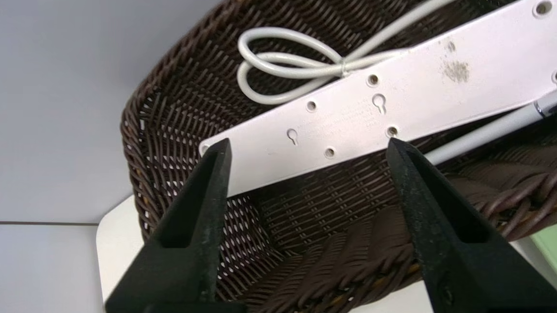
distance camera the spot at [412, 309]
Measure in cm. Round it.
21
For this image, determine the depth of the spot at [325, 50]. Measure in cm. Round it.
23
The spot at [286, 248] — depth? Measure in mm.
258
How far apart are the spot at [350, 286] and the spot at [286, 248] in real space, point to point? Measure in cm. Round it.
12
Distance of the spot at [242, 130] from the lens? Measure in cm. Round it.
23
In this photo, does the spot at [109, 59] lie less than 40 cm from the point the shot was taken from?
Yep.
